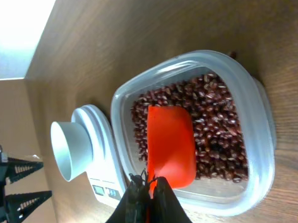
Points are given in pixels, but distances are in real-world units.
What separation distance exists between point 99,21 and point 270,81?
12.46 inches

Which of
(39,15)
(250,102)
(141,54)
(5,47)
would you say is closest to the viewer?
(250,102)

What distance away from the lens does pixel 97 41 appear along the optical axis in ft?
1.296

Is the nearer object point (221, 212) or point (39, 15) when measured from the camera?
point (221, 212)

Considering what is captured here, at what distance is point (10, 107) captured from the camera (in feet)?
3.441

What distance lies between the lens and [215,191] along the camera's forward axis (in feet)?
0.529

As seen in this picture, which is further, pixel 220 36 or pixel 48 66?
pixel 48 66

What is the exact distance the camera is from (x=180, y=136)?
5.21 inches

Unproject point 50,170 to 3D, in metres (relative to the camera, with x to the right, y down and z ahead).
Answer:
(-0.461, 0.279, 0.962)

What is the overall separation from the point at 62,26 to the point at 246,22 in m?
0.492

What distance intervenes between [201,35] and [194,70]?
2.65 inches

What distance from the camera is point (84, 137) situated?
387mm

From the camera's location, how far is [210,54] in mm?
129

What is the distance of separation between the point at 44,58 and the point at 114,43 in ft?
1.571

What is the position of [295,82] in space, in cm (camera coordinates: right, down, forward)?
(11.3, -2.2, 15.4)

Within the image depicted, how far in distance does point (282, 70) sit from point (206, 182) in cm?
11.3

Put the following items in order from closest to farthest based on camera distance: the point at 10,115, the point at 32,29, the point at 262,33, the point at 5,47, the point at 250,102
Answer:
the point at 250,102, the point at 262,33, the point at 32,29, the point at 5,47, the point at 10,115

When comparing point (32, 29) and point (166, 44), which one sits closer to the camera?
point (166, 44)

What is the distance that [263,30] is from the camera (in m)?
0.166

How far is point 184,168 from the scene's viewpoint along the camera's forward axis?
12.8 cm

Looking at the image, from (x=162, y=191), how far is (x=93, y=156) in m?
0.346

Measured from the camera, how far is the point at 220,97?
0.160 m

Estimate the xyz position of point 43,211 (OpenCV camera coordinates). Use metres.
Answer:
(-0.542, 0.516, 1.059)
